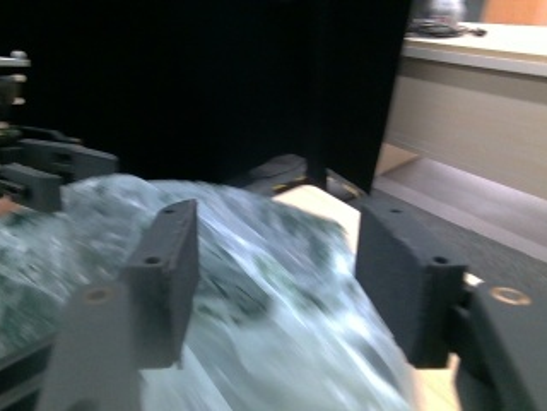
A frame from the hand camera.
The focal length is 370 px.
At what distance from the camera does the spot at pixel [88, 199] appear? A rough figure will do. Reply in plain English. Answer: Depth: 23 centimetres.
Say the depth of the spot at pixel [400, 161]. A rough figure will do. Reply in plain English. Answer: Looks like 225 centimetres.
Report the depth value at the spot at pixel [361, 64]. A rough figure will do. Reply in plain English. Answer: 148 centimetres.
